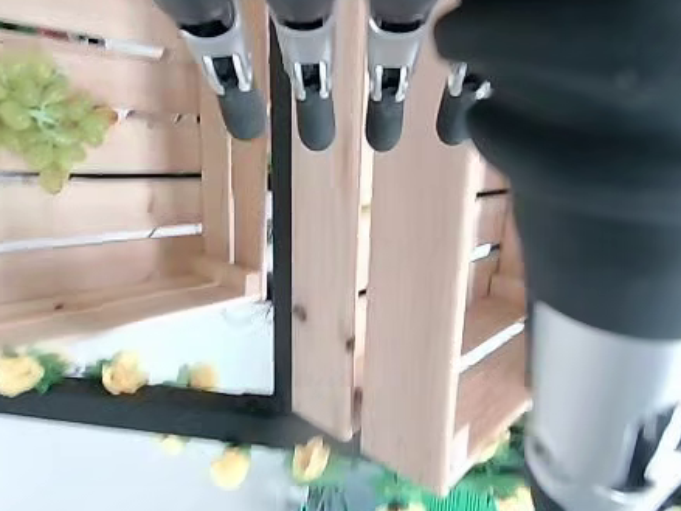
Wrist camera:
- how far away is the point at [110, 215] from the camera in this shot
- 44.9 cm
- If you measured straight from the point at [579, 258] to the point at [84, 238] with a ruler, what would you get?
- 44.8 cm
- In this image, is the point at [660, 269] over 10 cm away from the camera? Reply YES or NO.
- NO
- Can you tell how far the point at [151, 79] is from the camera?
- 45.5 cm
- So how far away from us is the point at [554, 135] in this picture?
- 5.8 cm
